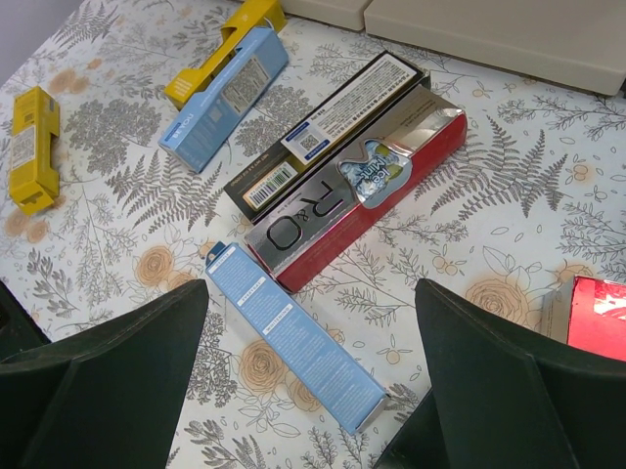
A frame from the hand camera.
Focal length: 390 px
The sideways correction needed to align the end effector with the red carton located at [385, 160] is 5.4 cm to the right.
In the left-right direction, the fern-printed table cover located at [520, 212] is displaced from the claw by 15.4 cm to the right.
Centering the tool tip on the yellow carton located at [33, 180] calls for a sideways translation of 29.9 cm to the left.
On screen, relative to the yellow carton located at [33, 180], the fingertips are lower.
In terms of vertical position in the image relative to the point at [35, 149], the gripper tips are further down.
